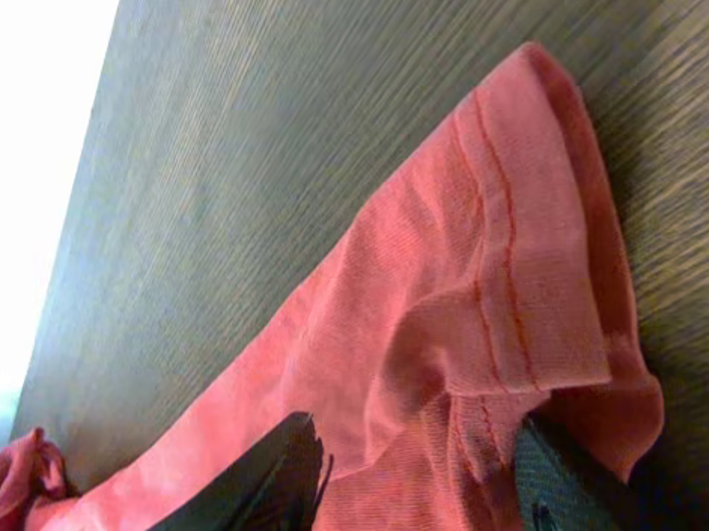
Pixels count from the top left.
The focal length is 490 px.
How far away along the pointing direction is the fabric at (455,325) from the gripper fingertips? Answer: 0.7 cm or so.
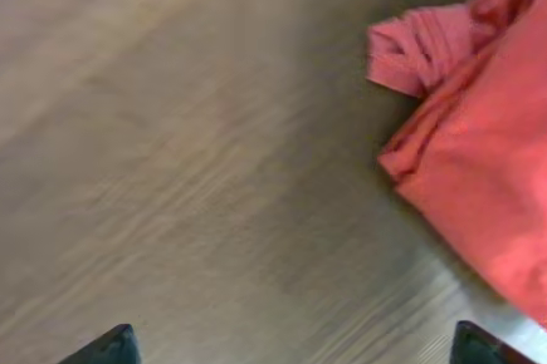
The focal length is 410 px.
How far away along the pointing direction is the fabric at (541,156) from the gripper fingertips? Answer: 16.3 cm or so.
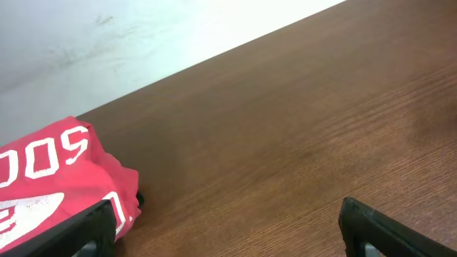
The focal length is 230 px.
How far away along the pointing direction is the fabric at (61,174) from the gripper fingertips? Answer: 12.4 cm or so.
